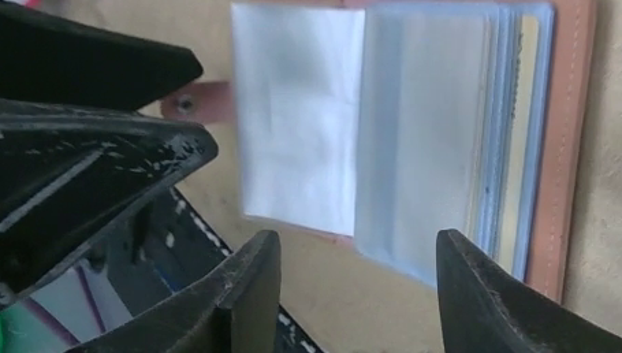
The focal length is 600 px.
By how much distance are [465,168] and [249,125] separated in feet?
0.345

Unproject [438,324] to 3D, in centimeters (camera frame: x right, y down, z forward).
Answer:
(4.8, 5.6, 22.0)

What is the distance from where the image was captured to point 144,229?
0.413 meters

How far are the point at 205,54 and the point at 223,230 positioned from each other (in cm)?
9.7

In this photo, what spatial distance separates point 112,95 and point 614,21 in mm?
194

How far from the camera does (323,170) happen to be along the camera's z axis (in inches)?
9.28

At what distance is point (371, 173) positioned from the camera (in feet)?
0.696

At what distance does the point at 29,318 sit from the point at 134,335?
512 millimetres

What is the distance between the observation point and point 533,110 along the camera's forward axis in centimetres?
16.5

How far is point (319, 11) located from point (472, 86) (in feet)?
0.244

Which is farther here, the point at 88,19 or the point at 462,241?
the point at 88,19

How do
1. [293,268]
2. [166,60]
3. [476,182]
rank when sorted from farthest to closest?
[293,268]
[166,60]
[476,182]

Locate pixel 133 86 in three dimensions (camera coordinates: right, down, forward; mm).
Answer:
(-74, -38, 257)

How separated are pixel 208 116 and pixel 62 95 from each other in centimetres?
7.4

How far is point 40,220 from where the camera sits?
196 mm

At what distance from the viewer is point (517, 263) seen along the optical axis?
0.175 metres

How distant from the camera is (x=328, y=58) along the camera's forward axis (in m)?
0.224

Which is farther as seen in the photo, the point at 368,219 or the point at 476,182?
the point at 368,219

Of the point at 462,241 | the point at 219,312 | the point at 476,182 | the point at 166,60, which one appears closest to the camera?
the point at 219,312

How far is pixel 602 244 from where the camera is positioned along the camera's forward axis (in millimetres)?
163

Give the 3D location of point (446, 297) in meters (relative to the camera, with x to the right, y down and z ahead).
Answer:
(0.031, 0.027, 0.131)

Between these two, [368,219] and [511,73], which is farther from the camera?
[368,219]

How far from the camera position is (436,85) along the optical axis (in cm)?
18.4
